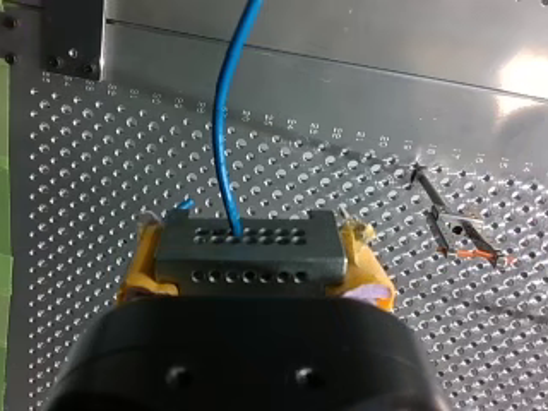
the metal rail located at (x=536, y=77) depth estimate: 16in
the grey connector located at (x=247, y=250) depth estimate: 4in
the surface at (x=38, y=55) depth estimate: 17in
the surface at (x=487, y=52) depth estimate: 16in
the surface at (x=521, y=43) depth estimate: 16in
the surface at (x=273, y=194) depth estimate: 19in
